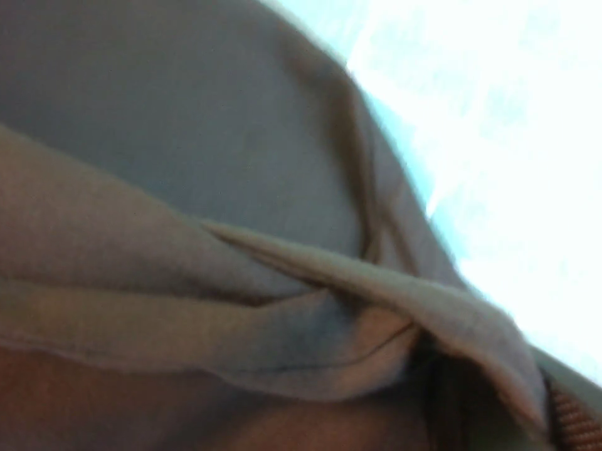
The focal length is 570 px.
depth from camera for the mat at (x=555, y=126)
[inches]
8 in
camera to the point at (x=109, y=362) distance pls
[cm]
15 cm
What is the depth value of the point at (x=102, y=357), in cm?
15 cm
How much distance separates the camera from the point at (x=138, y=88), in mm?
167 mm
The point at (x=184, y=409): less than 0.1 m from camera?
no
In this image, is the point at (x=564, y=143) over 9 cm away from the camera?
yes
